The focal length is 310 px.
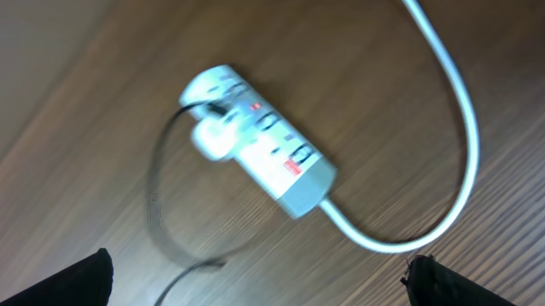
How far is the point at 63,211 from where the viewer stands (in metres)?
0.440

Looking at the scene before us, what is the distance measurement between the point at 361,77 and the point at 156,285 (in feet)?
1.179

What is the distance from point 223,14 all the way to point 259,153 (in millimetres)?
199

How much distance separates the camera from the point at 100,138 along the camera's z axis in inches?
17.16

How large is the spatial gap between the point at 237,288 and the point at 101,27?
0.425 metres

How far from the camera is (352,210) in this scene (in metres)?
0.336

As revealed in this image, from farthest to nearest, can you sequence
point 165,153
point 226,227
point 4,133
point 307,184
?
1. point 4,133
2. point 165,153
3. point 226,227
4. point 307,184

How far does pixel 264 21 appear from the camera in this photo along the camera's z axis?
38.8 cm

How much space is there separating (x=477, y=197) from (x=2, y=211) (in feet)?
2.166

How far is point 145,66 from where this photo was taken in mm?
428

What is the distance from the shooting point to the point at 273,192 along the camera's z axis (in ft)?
1.110

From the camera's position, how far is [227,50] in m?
0.397

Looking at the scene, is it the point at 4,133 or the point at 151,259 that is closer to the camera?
the point at 151,259

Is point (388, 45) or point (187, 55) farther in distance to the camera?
point (187, 55)

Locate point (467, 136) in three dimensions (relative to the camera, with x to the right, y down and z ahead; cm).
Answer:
(19.6, -1.6, 31.5)

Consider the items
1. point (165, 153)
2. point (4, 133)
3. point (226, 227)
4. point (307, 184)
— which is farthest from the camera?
point (4, 133)

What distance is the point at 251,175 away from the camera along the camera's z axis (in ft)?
1.216

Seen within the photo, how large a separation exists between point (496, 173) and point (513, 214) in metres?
0.041

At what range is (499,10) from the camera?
320 millimetres

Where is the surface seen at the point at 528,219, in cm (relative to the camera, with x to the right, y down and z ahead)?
(24.0, 6.2, 29.5)

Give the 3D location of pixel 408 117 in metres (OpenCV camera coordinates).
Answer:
(0.144, -0.038, 0.332)

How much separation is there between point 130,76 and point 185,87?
9.4 centimetres
